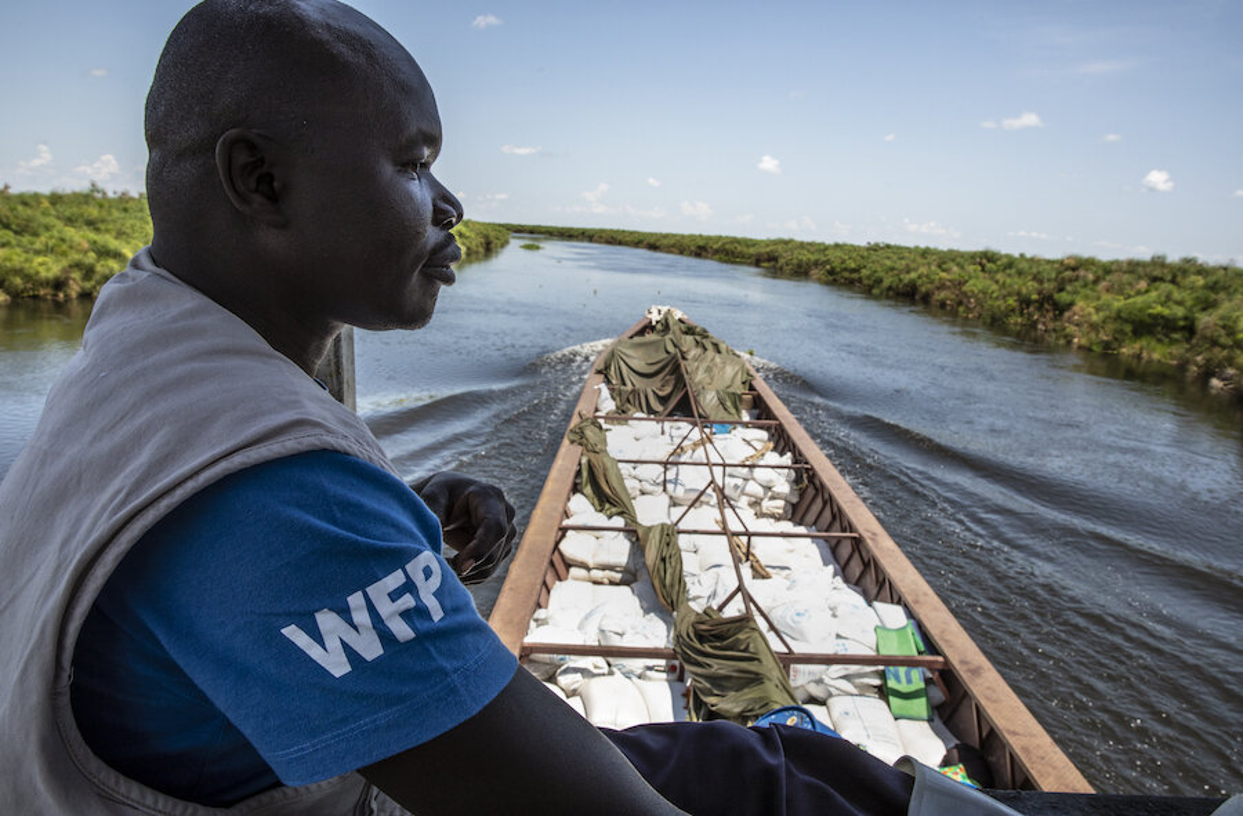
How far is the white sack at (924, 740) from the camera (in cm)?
377.9
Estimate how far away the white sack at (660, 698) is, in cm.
396.7
